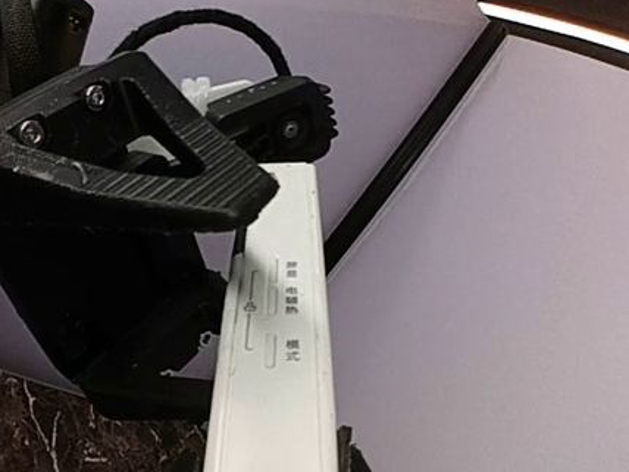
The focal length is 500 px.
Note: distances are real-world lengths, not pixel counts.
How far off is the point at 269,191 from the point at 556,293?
624 mm

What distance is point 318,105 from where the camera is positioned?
203mm

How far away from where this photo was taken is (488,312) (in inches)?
26.57

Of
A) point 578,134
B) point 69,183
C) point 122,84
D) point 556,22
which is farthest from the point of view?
point 556,22

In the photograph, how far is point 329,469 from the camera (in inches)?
3.23

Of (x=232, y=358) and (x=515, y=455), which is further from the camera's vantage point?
(x=515, y=455)

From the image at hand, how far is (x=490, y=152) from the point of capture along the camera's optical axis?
0.784 metres

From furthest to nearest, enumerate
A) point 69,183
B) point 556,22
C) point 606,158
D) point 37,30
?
point 556,22 → point 606,158 → point 37,30 → point 69,183

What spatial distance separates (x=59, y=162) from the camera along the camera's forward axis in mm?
102

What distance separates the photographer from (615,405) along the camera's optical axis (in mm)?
512

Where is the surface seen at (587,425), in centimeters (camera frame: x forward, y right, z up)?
(52.4, 33.3, -23.0)

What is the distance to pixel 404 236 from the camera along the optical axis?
0.827 m

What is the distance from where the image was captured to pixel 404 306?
2.523 feet

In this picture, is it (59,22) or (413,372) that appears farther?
(413,372)

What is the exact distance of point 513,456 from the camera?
1.854 ft

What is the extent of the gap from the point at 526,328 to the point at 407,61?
1.522 feet

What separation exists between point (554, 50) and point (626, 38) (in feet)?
5.186

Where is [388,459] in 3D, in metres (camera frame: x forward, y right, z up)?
(0.669, 0.110, -0.318)

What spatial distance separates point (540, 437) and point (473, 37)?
2.218 ft

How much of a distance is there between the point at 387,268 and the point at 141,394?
2.310 ft

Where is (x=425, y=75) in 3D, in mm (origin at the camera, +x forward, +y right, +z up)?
(833, 196, 275)

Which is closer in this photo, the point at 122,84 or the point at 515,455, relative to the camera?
the point at 122,84

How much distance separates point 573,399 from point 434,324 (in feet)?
0.784
